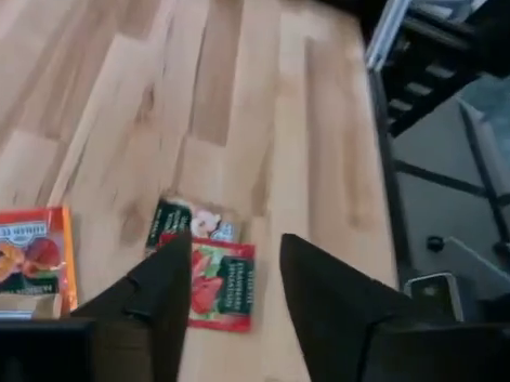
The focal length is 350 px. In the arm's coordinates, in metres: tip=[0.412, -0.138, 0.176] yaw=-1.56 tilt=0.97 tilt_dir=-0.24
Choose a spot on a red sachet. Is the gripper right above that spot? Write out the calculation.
Red sachet: at (214, 284)
Going straight down, the gripper lands at: (146, 341)
Error right in the image: about 0.044 m
Error up in the image: about 0.042 m
Image right, in the arm's axes = (cos(yaw), sin(yaw)) = (cos(-1.56), sin(-1.56)) = (0.011, -1.000)
Image up, in the arm's axes = (-sin(yaw), cos(yaw)) = (1.000, 0.011)
Move = error right * image right + error up * image up = 0.044 * (0.011, -1.000) + 0.042 * (1.000, 0.011) = (0.042, -0.044) m
Target = tip + move = (0.412, -0.138) + (0.042, -0.044) = (0.454, -0.182) m
Length of the move = sqrt(0.042^2 + (-0.044)^2) = 0.061 m
Lined up (within 0.02 m)? 0.061 >= 0.02, so no
